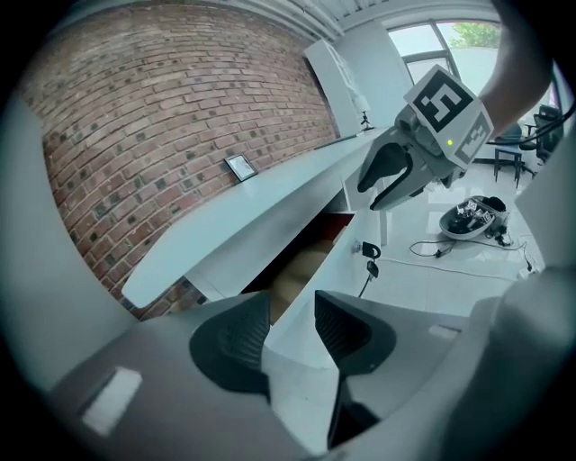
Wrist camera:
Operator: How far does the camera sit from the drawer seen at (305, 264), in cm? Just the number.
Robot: 36.2
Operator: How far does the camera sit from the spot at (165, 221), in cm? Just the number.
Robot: 42.7
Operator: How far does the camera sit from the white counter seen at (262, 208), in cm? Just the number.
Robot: 8.5
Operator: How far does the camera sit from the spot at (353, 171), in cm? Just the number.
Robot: 34.4
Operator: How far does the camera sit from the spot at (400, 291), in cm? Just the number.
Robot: 54.5
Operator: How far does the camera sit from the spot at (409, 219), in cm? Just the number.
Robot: 90.0
